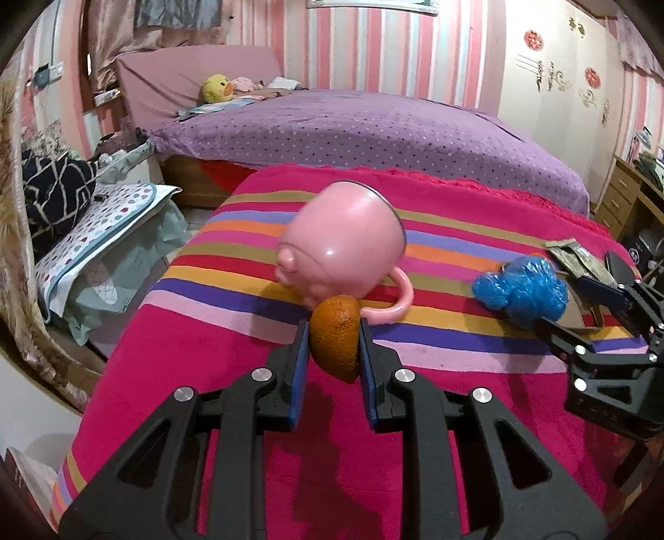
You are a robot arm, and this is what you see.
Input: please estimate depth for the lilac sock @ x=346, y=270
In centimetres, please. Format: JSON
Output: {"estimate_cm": null}
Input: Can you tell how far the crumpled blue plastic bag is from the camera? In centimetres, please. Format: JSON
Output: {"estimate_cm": 15.0}
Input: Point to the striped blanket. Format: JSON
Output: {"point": [231, 320]}
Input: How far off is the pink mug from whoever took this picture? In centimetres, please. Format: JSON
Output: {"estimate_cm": 14.8}
